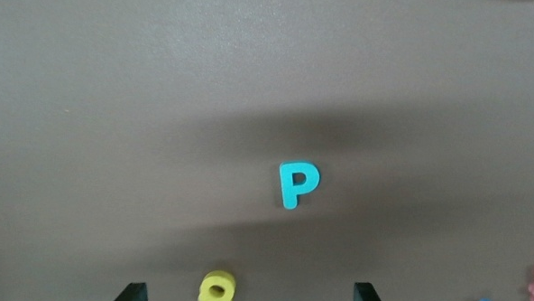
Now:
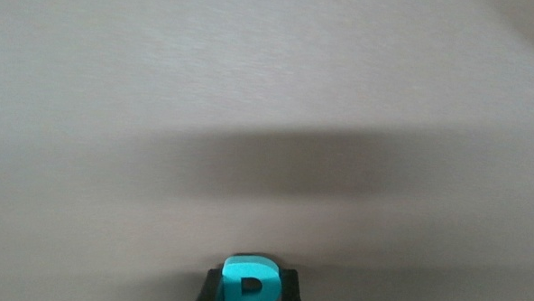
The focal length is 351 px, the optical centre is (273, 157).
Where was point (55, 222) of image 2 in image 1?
[124, 141]
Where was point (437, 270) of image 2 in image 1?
[396, 151]
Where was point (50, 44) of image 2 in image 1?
[110, 11]
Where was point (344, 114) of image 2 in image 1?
[321, 43]
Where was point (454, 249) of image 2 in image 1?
[407, 135]
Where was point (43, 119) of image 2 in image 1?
[110, 67]
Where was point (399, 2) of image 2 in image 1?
out of view
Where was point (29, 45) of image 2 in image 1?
[95, 13]
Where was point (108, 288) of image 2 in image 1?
[166, 185]
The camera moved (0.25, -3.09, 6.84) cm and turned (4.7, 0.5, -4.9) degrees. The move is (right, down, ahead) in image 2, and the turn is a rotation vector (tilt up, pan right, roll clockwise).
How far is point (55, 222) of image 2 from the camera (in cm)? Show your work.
Match in image 1: (124, 141)
Lens distortion: small
With the camera's turn undone = (124, 141) rotated by (-4.7, -0.5, 4.9) degrees = (121, 157)
Shift in x = 121 − 55 = 66 px
Pixels from centre = 121 − 273 = -152 px
Depth = (focal length × move right − pixels from centre × move ahead) / shift = (351 × 0.25 − (-152) × 6.84) / 66 = (87.75 − (-1039.68)) / 66 = 1127.43 / 66 = 17.1 cm
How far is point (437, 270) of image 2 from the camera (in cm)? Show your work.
Match in image 1: (396, 151)
Lens distortion: small
With the camera's turn undone = (396, 151) rotated by (-4.7, -0.5, 4.9) degrees = (392, 190)
Shift in y = 190 − 270 = -80 px
Pixels from centre = 190 − 157 = 33 px
Depth = (focal length × move down − pixels from centre × move ahead) / shift = (351 × (-3.09) − 33 × 6.84) / (-80) = (-1084.59 − 225.72) / (-80) = -1310.31 / (-80) = 16.4 cm
